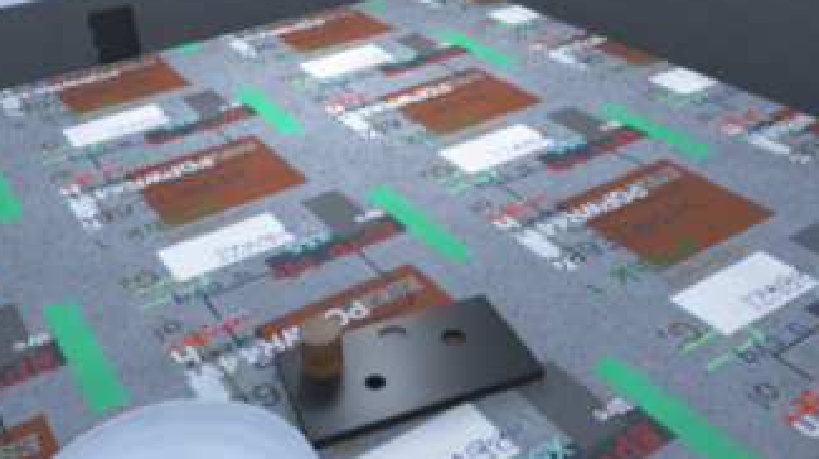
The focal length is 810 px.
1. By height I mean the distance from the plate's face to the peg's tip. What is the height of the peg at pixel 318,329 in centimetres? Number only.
3.3
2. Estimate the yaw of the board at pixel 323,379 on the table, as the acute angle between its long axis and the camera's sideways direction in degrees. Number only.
23
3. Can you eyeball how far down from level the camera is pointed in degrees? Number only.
33
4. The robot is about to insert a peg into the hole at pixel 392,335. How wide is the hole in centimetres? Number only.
2.2
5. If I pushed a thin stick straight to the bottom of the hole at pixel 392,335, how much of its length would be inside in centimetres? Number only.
0.3
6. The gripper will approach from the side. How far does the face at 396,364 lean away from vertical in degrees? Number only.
89
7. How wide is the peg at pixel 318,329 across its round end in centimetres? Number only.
3.2
